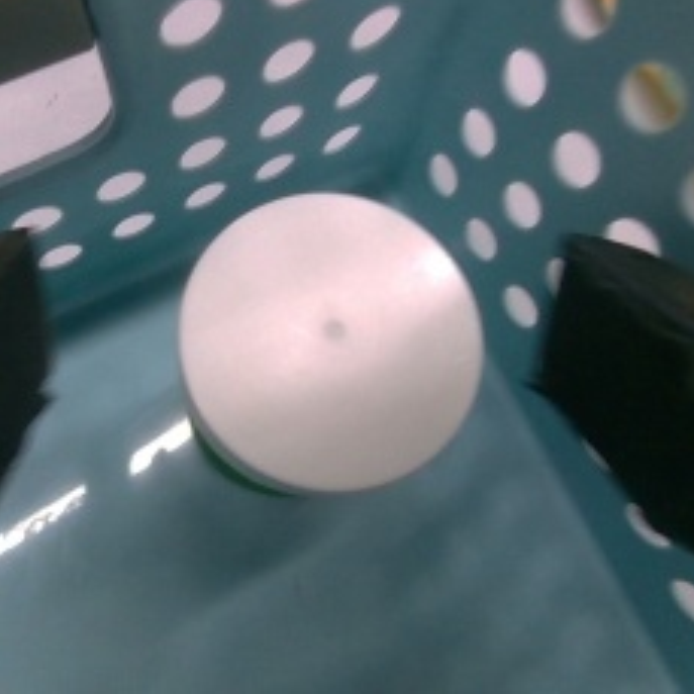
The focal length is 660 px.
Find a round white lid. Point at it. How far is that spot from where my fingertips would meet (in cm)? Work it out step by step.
Where the fingertips would meet: pixel (280, 302), depth ≈ 10.8 cm
Round white lid: pixel (331, 343), depth ≈ 8.7 cm
Ahead = object depth - fingertip depth = 8.7 - 10.8 = -2.1 cm
Right of the fingertips ≈ 0.6 cm
Down from the fingertips ≈ 0.6 cm
Distance = sqrt(ahead^2 + right^2 + down^2) = sqrt((-2.1)^2 + 0.6^2 + 0.6^2) = 2.3 cm
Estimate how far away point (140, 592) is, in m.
0.129
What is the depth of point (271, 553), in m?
0.132
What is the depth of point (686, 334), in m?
0.062
